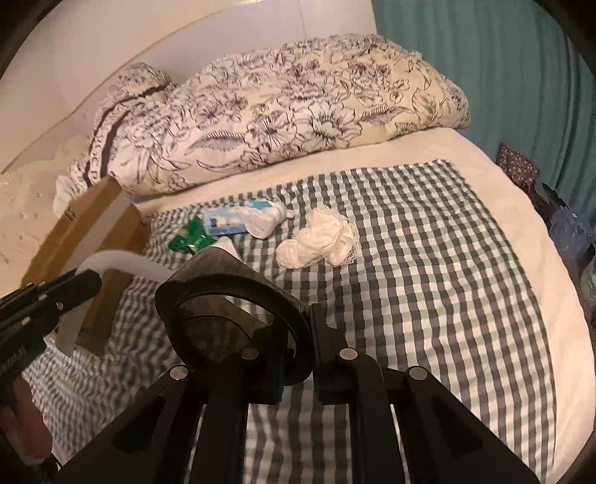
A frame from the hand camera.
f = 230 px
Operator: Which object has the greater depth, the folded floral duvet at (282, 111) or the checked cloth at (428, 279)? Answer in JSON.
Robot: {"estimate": "folded floral duvet"}
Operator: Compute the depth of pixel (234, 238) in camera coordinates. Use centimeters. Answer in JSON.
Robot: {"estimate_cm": 32.8}
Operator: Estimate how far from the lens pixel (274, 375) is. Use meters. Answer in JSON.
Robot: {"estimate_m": 0.065}
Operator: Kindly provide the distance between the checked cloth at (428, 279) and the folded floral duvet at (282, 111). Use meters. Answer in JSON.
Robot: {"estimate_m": 0.399}
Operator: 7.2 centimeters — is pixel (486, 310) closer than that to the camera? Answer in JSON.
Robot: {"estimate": false}
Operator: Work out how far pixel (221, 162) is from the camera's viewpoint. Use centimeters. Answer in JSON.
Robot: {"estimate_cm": 43.0}
